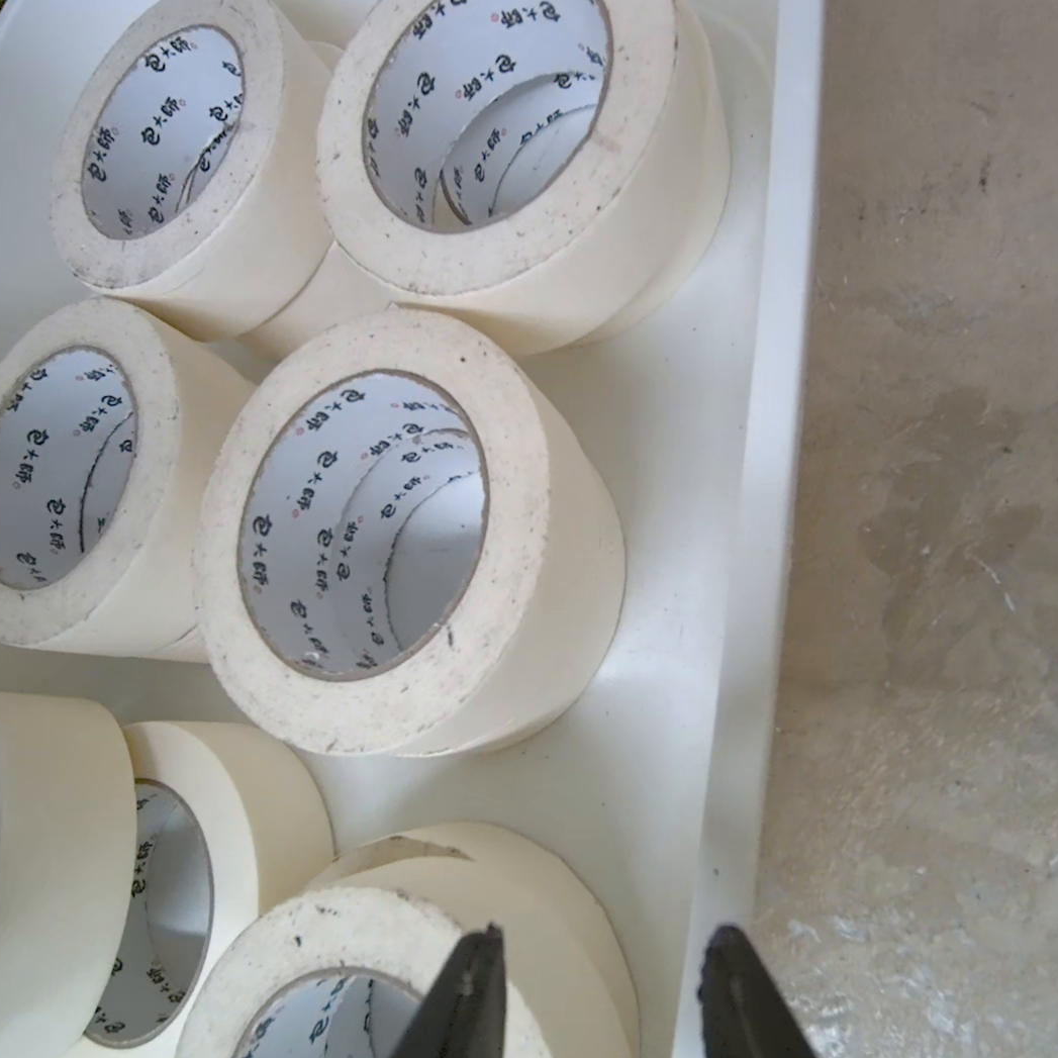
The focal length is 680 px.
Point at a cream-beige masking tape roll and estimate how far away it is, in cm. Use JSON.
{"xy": [413, 550], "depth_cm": 26.2}
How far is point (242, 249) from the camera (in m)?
0.233
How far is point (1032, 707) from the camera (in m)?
0.188
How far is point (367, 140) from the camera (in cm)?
21.0
